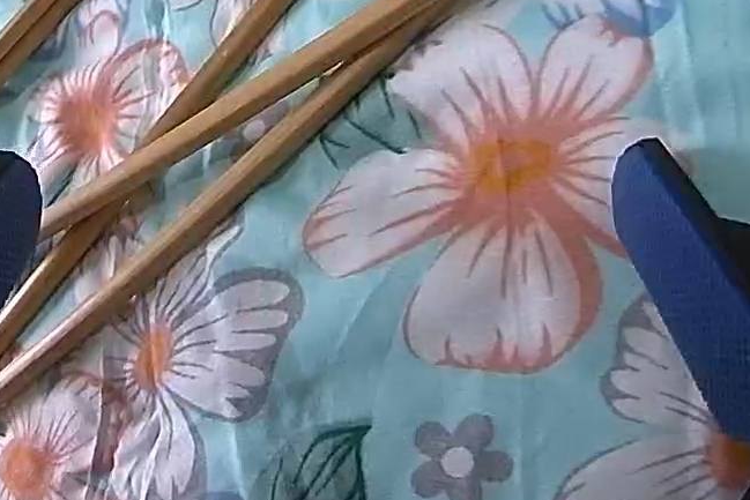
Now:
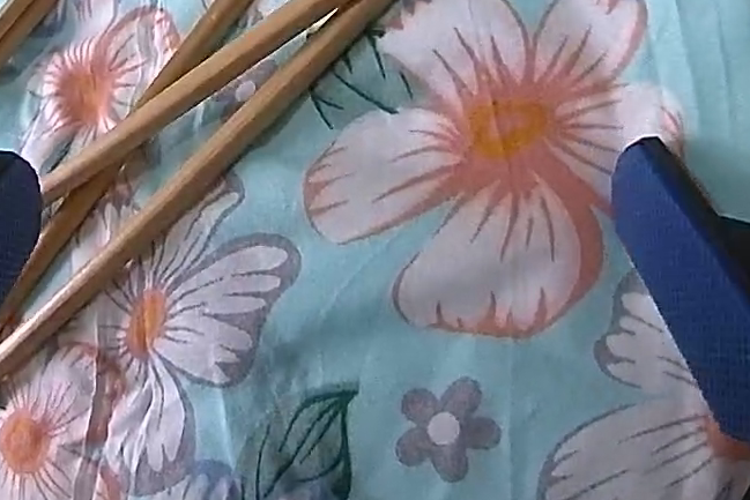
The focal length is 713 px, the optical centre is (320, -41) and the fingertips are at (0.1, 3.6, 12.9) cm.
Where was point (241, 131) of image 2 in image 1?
[251, 171]
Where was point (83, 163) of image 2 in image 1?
[87, 197]
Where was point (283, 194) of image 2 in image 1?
[284, 229]
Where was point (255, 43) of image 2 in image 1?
[269, 86]
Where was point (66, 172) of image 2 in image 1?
[68, 205]
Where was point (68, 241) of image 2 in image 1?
[71, 272]
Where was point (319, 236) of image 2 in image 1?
[318, 269]
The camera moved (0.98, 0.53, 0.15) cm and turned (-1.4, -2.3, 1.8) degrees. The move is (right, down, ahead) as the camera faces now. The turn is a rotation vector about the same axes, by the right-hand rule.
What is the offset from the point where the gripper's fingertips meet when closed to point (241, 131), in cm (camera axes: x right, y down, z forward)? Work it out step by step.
In image 1: (251, 171)
Lens distortion: small
Without the rotation = (251, 171) rotated by (1.4, 2.3, -1.8) degrees = (287, 153)
Parallax in x = 287 - 241 = 46 px
Pixels from centre = 287 - 320 = -33 px
Depth = (focal length * move right - pixels from centre * move ahead) / parallax = (713 * 0.98 - (-33) * 0.15) / 46 = (698.74 - (-4.95)) / 46 = 703.69 / 46 = 15.3 cm
Right of the camera = (x - centre x) * depth / focal length = (241 - 320) * 15.3 / 713 = -1.7 cm
Down from the camera = (y - centre y) * depth / focal length = (131 - (-41)) * 15.3 / 713 = 3.7 cm
From the fingertips = (right, down, depth) - fingertips = (-1.7, 3.7, 15.3) - (0.1, 3.6, 12.9) = (-1.8, 0.1, 2.4) cm
Between the fingers? no
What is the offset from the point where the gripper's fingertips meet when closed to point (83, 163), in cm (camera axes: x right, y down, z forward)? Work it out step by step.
In image 1: (87, 197)
Lens distortion: large, but it has little effect on this depth
Without the rotation = (87, 197) rotated by (1.4, 2.3, -1.8) degrees = (127, 182)
Parallax in x = 127 - 83 = 44 px
Pixels from centre = 127 - 320 = -193 px
Depth = (focal length * move right - pixels from centre * move ahead) / parallax = (713 * 0.98 - (-193) * 0.15) / 44 = (698.74 - (-28.95)) / 44 = 727.69 / 44 = 16.5 cm
Right of the camera ~ -5.9 cm
Down from the camera ~ 5.1 cm
From the fingertips = (right, down, depth) - fingertips = (-5.9, 5.1, 16.5) - (0.1, 3.6, 12.9) = (-6.0, 1.5, 3.6) cm
Between the fingers? no
